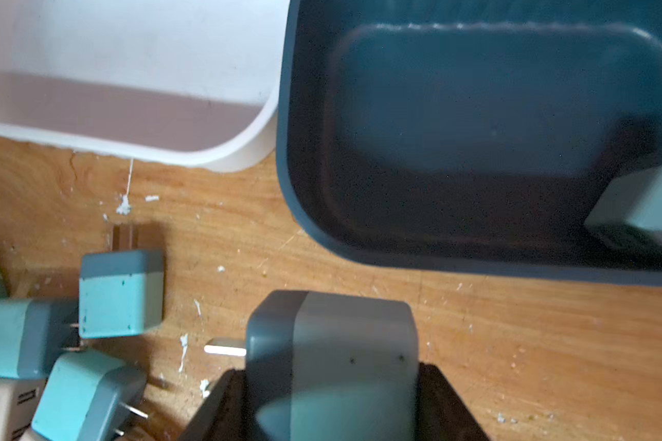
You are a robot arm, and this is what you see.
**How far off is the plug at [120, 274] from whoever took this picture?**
approximately 20.2 cm

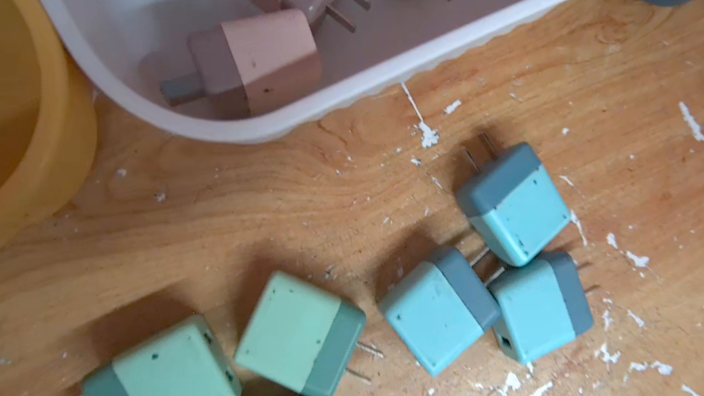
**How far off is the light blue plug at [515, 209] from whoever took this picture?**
approximately 22.4 cm

